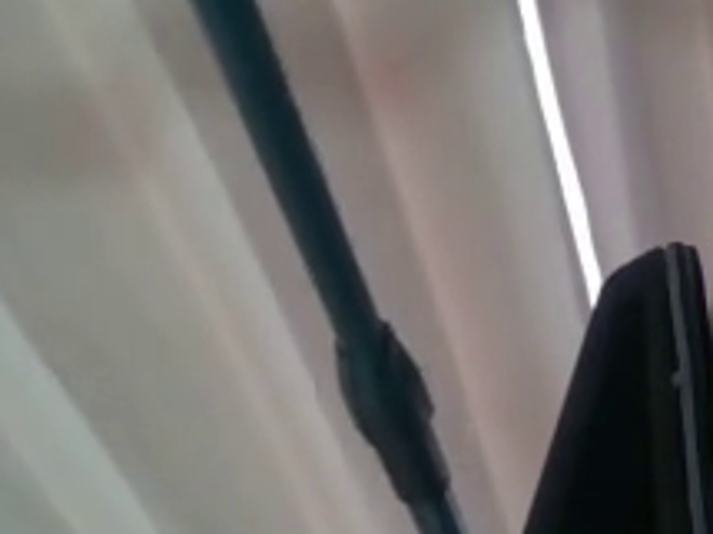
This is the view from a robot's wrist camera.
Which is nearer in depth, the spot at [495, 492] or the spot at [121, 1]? The spot at [121, 1] is nearer the lens.
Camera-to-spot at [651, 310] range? The camera is 12.1 cm from the spot at [651, 310].
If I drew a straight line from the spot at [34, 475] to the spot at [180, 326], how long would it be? Just about 20.9 cm.
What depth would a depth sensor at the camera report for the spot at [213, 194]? Approximately 72.6 cm.
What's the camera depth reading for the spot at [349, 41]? The spot at [349, 41] sits about 69.7 cm away.
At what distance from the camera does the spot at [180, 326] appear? The depth is 82.4 cm.
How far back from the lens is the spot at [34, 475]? The camera is 93.3 cm from the spot at [34, 475].
